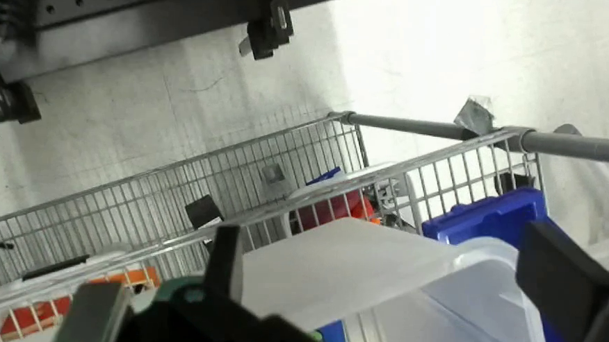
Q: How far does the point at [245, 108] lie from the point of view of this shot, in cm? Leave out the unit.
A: 123.5
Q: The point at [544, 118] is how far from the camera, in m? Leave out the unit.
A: 1.498
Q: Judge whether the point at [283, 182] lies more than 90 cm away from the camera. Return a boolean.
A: true
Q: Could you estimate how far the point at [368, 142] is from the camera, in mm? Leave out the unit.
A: 1301
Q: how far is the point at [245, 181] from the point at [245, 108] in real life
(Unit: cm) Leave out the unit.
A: 17.6
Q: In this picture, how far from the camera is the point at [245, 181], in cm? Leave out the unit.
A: 123.3
